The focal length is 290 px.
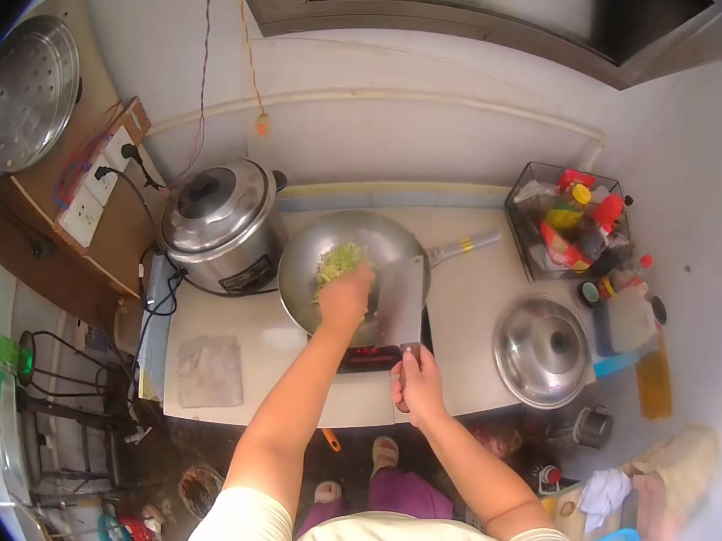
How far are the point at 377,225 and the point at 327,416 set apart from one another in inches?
19.22

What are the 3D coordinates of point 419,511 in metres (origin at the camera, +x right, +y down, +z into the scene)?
(0.103, 0.461, 0.412)

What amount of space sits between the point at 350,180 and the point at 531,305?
65.5 cm

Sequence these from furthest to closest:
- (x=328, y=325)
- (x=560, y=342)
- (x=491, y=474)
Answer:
(x=560, y=342)
(x=328, y=325)
(x=491, y=474)

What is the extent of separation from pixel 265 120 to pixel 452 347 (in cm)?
75.4

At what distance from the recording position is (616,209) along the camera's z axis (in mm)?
601

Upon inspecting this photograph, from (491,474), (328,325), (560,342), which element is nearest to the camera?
(491,474)

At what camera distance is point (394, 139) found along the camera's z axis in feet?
2.484

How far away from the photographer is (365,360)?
0.621 metres

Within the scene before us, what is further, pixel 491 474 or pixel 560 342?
pixel 560 342

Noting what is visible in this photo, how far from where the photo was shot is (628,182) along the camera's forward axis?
63.2 cm

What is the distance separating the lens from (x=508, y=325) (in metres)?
0.699

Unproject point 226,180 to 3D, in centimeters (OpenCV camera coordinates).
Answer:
(-27.5, -18.4, 53.5)

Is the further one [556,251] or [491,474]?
[556,251]

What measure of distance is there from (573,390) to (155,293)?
3.704 ft

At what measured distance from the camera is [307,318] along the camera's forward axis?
0.613 m

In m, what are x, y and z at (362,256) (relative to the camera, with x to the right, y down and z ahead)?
(0.003, -0.035, 0.711)

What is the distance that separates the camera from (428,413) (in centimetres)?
34.9

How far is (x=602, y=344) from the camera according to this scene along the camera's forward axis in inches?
23.34

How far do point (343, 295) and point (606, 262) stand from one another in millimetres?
758

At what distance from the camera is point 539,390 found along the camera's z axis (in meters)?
0.620

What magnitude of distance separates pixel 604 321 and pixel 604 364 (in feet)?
0.427
